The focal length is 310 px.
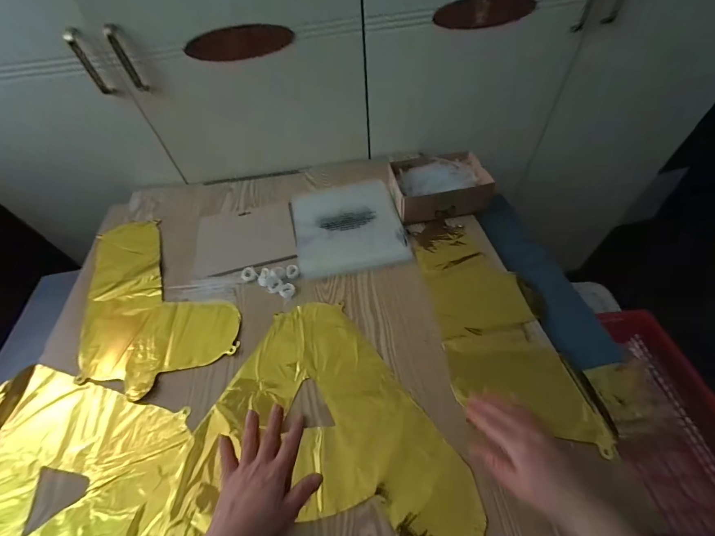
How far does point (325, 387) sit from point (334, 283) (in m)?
0.184

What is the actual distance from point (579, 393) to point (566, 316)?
142 mm

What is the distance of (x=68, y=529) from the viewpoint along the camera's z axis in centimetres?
36.9

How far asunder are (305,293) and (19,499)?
0.447 metres

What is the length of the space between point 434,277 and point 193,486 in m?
0.454

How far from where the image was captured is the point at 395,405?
16.64 inches

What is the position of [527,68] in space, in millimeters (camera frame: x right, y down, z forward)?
(390, -456, 706)

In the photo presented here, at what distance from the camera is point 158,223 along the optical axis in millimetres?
699

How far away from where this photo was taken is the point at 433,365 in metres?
0.450

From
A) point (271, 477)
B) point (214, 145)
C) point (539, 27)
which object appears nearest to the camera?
point (271, 477)

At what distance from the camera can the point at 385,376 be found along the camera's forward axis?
0.448 meters

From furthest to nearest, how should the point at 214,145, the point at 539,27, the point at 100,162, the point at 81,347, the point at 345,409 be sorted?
the point at 100,162 > the point at 214,145 > the point at 539,27 > the point at 81,347 > the point at 345,409

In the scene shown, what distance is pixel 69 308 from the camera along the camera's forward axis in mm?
567

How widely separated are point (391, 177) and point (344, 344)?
35.6cm

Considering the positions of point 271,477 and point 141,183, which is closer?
point 271,477

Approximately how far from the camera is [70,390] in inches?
18.58

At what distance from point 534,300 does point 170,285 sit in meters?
0.675

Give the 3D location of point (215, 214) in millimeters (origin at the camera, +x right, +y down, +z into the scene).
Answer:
(-324, -122, 703)

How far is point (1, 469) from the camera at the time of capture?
1.348 feet

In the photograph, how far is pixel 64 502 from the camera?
381mm

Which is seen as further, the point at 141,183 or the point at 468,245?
the point at 141,183

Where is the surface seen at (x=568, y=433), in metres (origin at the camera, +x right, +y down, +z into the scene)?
(0.269, 0.211, 0.392)

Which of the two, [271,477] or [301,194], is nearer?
[271,477]
